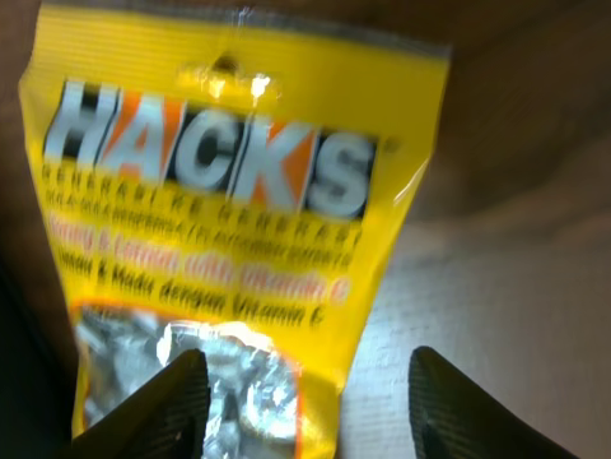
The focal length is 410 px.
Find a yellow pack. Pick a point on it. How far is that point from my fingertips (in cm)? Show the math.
Where the fingertips would meet: pixel (302, 379), depth ≈ 9.5 cm
Yellow pack: pixel (232, 126), depth ≈ 9.7 cm
Forward = object depth - fingertip depth = 9.7 - 9.5 = 0.2 cm
Right of the fingertips ≈ -1.6 cm
Down from the fingertips ≈ -5.9 cm
Total distance = √(forward² + right² + down²) = √(0.2² + (-1.6)² + (-5.9)²) = 6.1 cm
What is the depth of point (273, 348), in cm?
11.1
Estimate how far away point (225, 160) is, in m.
0.10
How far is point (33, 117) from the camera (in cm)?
10.9
